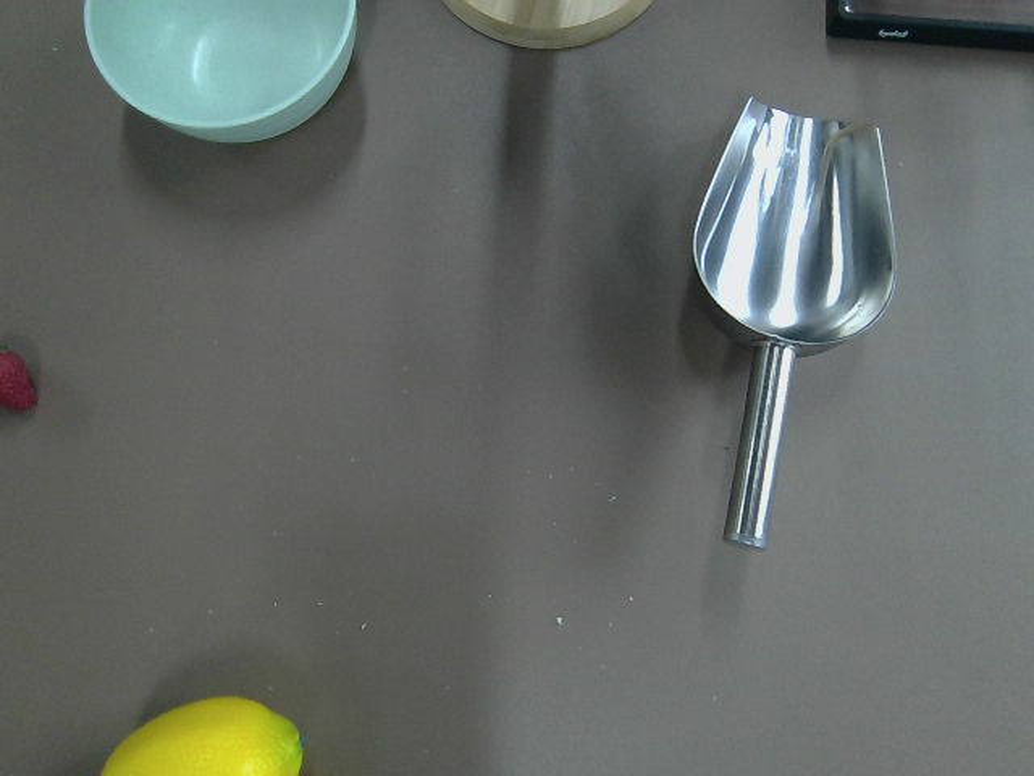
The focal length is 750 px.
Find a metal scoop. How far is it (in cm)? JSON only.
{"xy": [795, 230], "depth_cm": 37.8}
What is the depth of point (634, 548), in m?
0.375
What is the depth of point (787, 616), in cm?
36.8
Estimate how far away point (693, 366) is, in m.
0.389
